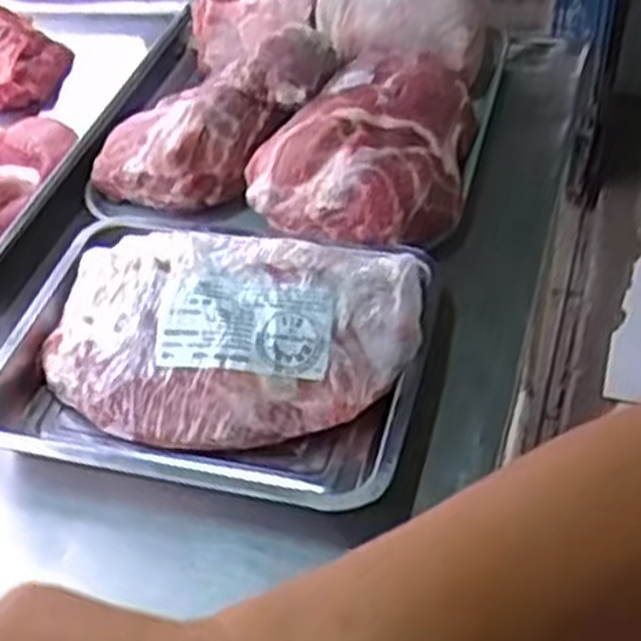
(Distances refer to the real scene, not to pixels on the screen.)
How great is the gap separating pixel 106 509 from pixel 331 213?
0.969ft

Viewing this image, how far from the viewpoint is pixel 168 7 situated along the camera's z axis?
3.825 ft

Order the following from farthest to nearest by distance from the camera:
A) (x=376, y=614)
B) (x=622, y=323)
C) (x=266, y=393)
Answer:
(x=622, y=323) > (x=266, y=393) > (x=376, y=614)

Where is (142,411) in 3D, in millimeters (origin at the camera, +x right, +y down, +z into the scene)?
(-125, 63, 672)

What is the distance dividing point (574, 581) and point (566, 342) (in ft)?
5.37

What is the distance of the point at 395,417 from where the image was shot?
63.7 centimetres

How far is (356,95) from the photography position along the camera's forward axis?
0.86 metres

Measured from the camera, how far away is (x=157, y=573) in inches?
25.22

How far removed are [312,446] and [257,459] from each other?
4.0 centimetres

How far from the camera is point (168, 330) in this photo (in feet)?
2.20

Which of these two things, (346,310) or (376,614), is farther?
(346,310)

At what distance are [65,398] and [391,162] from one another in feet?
1.04

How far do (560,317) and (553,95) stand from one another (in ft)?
3.13

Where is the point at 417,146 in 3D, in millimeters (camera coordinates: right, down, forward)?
(80, -145, 828)

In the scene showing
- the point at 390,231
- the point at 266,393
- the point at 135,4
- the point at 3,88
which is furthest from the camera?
the point at 135,4

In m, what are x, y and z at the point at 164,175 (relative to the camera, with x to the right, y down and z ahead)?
(-0.137, -0.127, 0.842)

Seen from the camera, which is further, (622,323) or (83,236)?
(622,323)

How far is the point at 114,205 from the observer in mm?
885

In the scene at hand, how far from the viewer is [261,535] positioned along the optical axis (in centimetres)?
62.3

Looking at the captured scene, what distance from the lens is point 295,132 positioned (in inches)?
31.45

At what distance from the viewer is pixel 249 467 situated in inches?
26.03

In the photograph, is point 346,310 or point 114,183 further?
point 114,183

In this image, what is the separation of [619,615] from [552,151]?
71.6 centimetres
